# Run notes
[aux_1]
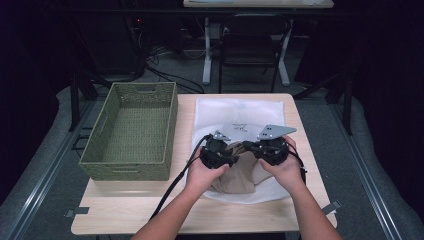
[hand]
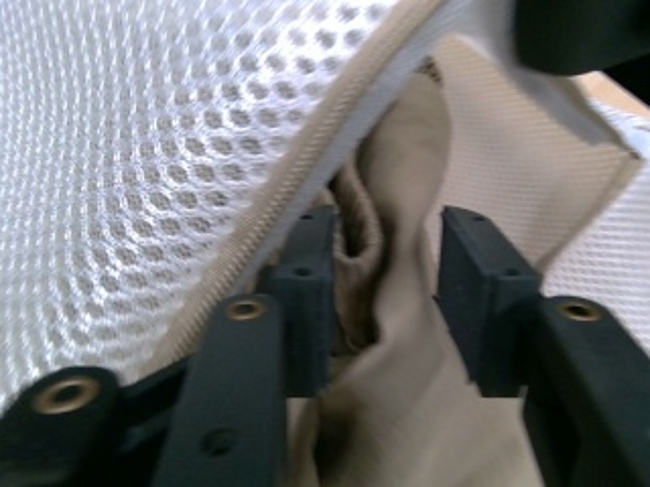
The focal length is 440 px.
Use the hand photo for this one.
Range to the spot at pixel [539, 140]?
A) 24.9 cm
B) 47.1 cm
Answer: A
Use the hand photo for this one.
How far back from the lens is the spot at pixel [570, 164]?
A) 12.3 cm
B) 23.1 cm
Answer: B
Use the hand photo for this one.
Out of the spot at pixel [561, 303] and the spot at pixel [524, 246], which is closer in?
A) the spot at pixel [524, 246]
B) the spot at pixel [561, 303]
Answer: B
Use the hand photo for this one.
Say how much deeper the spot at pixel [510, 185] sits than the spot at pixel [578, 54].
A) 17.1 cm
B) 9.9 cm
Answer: A
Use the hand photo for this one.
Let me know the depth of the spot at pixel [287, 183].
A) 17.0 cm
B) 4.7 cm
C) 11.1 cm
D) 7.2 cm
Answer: C
